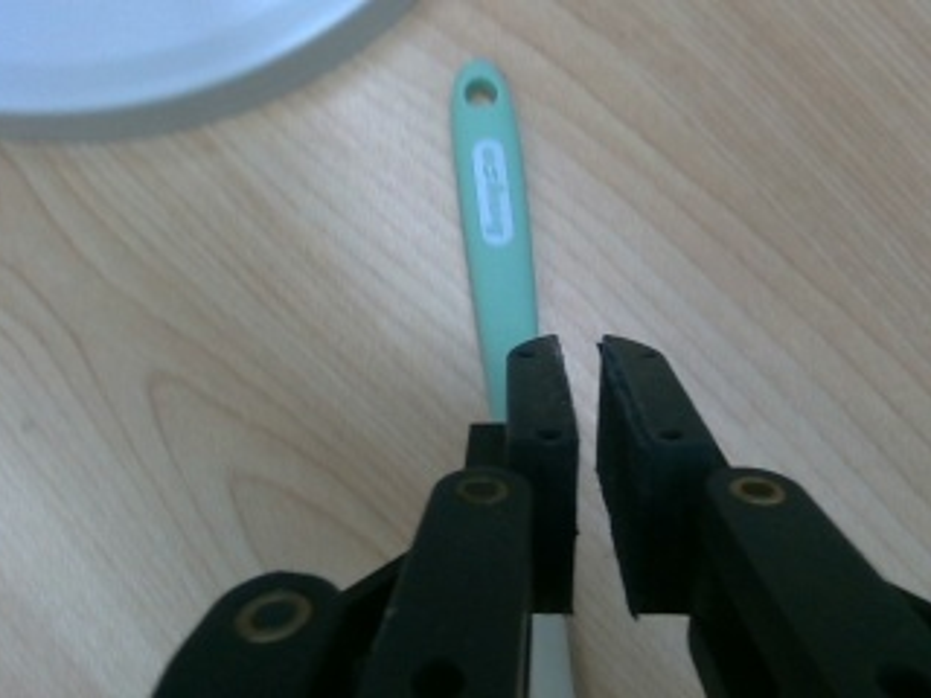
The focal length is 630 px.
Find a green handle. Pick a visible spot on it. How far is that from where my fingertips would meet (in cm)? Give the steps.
Where the fingertips would meet: at (575, 385), depth ≈ 11.2 cm
Green handle: at (498, 266), depth ≈ 13.9 cm
Ahead = object depth - fingertip depth = 13.9 - 11.2 = 2.7 cm
Right of the fingertips ≈ -1.5 cm
Down from the fingertips ≈ -2.5 cm
Straight-line distance = √(ahead² + right² + down²) = √(2.7² + (-1.5)² + (-2.5)²) = 4.0 cm
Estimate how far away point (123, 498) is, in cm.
13.4
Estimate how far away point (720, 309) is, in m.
0.146
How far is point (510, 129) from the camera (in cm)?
14.4
